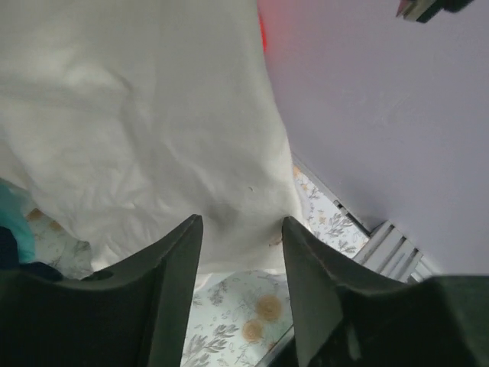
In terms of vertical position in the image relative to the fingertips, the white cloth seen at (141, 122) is further up.
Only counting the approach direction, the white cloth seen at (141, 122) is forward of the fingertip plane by 5.8 centimetres.
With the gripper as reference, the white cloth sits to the left.
